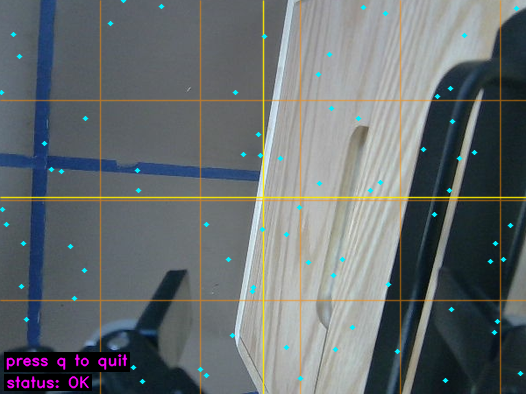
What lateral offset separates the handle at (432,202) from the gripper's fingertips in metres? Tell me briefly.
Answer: Looks like 0.037 m to the right.
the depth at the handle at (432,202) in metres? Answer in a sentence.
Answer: It's about 0.132 m away.
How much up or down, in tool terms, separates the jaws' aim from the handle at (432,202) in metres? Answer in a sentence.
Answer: You need 0.037 m up.
